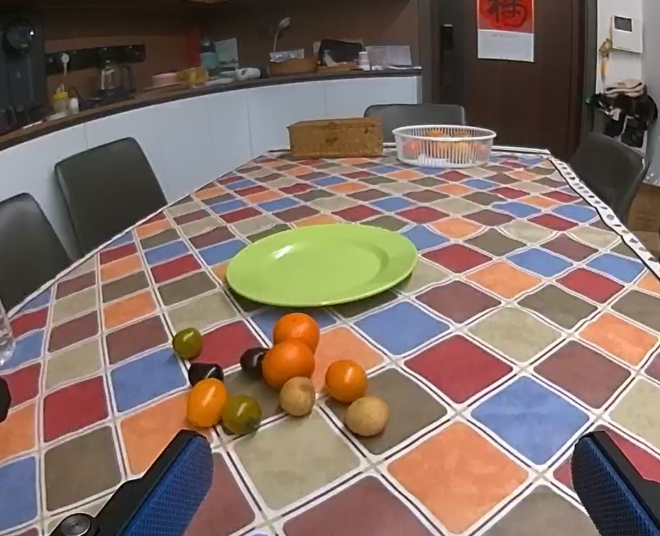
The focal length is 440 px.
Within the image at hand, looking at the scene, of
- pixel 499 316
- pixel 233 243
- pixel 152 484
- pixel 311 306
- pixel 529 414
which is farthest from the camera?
pixel 233 243

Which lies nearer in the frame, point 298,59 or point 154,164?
point 154,164

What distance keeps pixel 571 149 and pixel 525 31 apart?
30.24 inches

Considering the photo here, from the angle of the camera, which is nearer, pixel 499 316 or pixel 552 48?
pixel 499 316

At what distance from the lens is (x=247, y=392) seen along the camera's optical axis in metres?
0.332

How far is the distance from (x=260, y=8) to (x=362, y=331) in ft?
8.093

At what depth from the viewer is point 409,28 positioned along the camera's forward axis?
2.100m

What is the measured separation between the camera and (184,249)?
641 millimetres

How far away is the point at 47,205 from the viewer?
106.2 centimetres

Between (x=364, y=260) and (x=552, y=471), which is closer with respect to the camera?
(x=552, y=471)

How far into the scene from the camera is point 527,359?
0.332m

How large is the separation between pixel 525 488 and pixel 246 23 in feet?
8.807

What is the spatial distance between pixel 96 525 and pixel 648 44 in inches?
104.16

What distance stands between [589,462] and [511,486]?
0.168 metres

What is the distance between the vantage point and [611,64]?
6.087 feet

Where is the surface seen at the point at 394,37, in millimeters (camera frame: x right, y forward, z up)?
(312, 2141, 1265)

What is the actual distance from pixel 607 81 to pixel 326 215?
214.2cm

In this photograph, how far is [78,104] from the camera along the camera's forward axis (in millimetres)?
1477

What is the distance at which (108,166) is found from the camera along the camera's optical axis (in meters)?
1.218

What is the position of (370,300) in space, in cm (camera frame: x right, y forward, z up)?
(4.1, 44.7, -3.3)

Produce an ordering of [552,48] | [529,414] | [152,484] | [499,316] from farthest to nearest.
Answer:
1. [552,48]
2. [499,316]
3. [529,414]
4. [152,484]

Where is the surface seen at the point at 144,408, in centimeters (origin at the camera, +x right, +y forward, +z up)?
(-15.5, 32.2, -11.0)

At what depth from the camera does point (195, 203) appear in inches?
34.71
